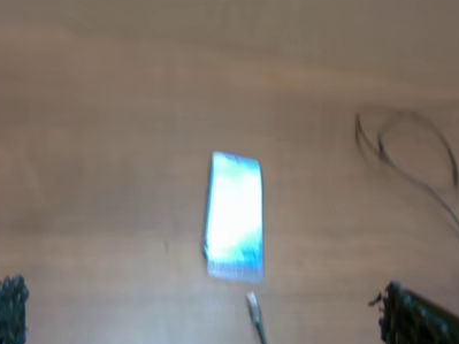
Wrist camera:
Does the phone seen at (234, 228) measure less than 40 mm from side to side?
Answer: no
